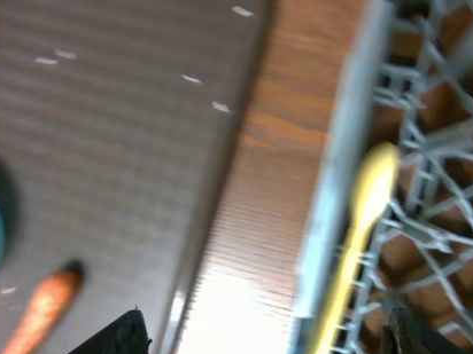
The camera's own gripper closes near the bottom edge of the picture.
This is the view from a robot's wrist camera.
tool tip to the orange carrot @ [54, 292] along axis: 17.0 cm
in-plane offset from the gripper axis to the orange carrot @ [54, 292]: 16.7 cm left, 11.8 cm down
